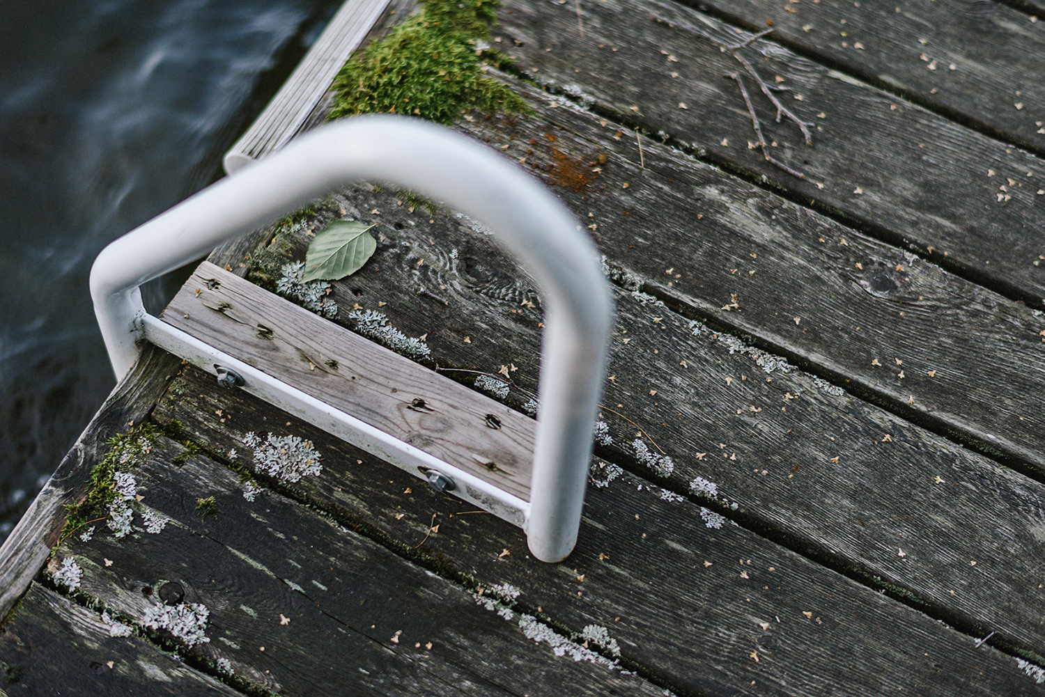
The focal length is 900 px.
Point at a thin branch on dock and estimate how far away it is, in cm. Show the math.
Position in the image: (762, 85)
Edges: (660, 17), (804, 177)
Apparent span = √((804 − 660)² + (177 − 17)²) = 215 px
Real span ≈ 23.6 cm
Distance = focal length × real span ÷ apparent span = 900 × 23.6 ÷ 215 = 98.8 cm
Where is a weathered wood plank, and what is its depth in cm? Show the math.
Position in the image: (357, 377)
Edges: (182, 290), (530, 462)
Apparent span = √((530 − 182)² + (462 − 290)²) = 388 px
Real span ≈ 34.5 cm
Distance = focal length × real span ÷ apparent span = 900 × 34.5 ÷ 388 = 80.0 cm
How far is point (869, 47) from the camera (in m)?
1.020
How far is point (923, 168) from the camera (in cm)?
95.0
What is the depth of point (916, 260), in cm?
89.7
